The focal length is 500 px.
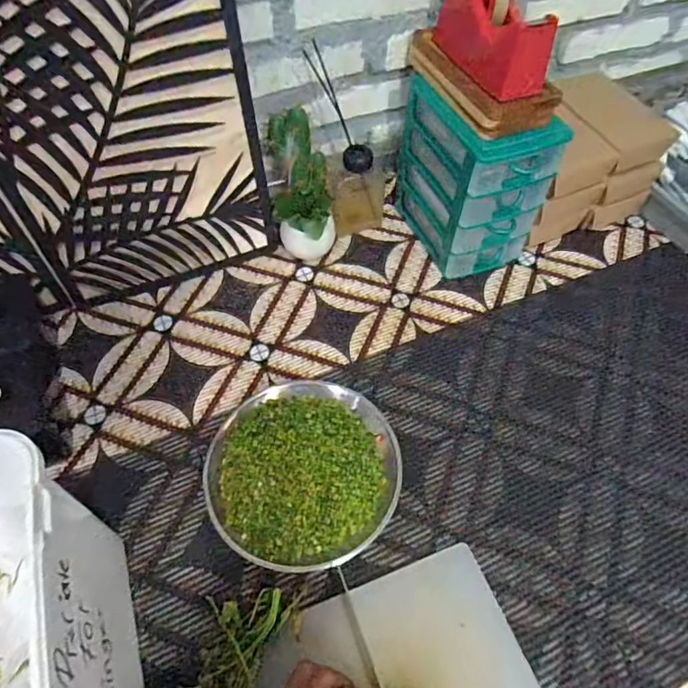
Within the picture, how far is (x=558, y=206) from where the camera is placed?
2.396 ft

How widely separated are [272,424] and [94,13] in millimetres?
445

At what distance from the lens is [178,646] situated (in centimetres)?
46.1

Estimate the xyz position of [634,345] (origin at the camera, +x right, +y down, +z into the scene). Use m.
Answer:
(0.382, 0.002, 0.656)

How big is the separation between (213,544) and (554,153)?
23.56 inches

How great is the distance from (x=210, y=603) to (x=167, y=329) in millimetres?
355

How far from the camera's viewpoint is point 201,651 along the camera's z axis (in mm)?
453

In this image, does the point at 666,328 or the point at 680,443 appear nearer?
the point at 680,443

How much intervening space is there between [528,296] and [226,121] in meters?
0.462

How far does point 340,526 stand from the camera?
51.1 cm

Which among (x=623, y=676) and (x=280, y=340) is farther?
(x=280, y=340)

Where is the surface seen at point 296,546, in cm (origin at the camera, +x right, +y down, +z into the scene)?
(-4.8, 20.4, 50.2)

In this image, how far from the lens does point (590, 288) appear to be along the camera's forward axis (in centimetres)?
70.8

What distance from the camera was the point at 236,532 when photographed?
0.511 meters

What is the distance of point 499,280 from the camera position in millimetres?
727

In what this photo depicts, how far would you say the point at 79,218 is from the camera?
2.014 feet

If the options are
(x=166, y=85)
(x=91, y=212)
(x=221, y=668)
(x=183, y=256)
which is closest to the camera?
(x=221, y=668)

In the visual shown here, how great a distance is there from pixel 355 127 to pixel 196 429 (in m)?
0.489

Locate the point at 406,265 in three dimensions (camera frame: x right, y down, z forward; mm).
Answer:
(94, -118, 747)

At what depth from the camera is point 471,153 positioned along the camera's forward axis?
581mm

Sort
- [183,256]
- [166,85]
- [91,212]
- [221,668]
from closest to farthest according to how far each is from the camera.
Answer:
1. [221,668]
2. [166,85]
3. [91,212]
4. [183,256]

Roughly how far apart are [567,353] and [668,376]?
12.5 cm

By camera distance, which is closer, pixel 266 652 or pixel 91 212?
pixel 266 652
